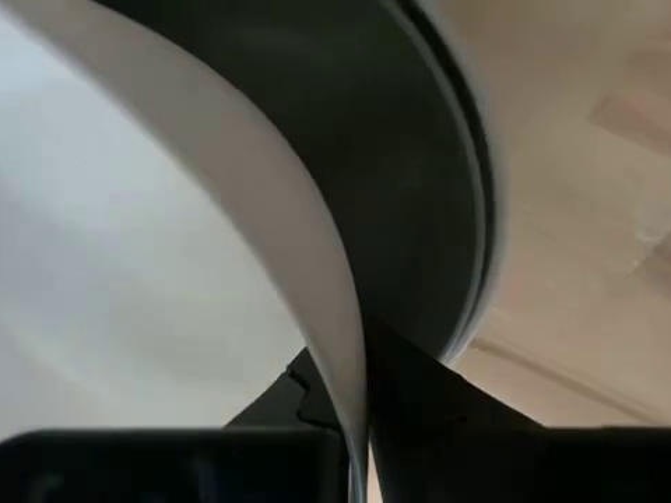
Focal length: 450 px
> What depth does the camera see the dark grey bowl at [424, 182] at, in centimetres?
16.7 cm
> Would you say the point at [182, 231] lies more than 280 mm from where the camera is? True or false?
False
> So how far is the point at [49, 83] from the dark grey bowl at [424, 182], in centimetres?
11.9 cm
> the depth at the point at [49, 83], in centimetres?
10.4 cm
